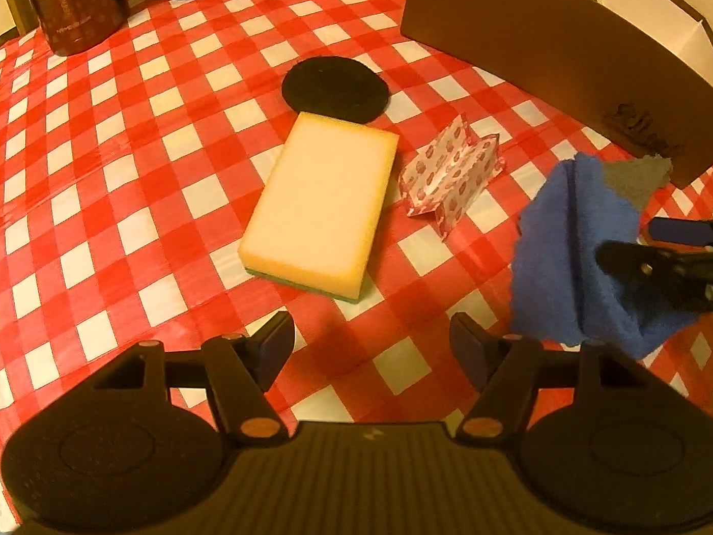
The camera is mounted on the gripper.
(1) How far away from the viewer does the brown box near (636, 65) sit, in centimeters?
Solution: It's roughly 23.4 cm from the lens.
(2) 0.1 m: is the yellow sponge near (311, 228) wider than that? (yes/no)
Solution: no
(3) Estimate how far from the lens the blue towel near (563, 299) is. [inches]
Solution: The blue towel near (563, 299) sits about 8.8 in away.
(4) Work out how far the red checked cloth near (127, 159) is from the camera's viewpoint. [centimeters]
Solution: 24.6 cm from the camera.
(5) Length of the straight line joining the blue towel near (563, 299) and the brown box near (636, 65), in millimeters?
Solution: Estimated: 203 mm.
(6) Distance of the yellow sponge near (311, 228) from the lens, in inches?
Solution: Around 8.2 in.
